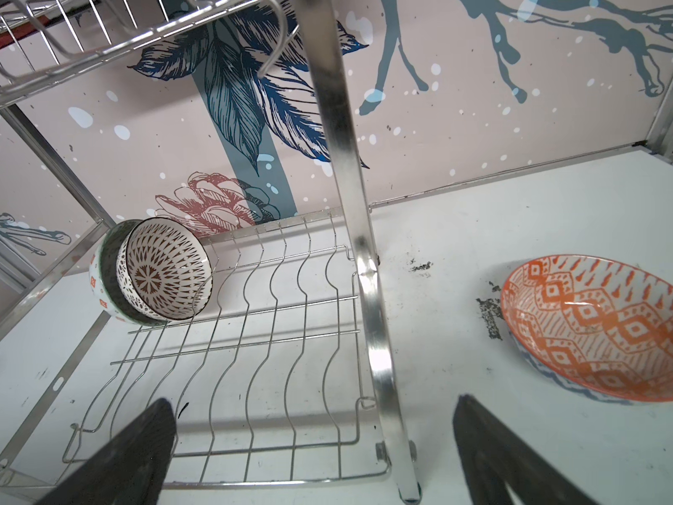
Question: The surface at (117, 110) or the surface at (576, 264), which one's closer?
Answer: surface at (576, 264)

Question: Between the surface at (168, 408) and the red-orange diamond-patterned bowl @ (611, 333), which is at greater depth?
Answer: red-orange diamond-patterned bowl @ (611, 333)

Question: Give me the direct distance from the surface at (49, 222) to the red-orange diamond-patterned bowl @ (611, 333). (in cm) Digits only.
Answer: 85.3

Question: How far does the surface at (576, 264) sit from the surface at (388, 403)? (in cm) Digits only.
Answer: 23.0

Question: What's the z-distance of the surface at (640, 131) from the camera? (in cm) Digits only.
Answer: 45.9

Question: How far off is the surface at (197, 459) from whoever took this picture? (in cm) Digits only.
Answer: 25.5

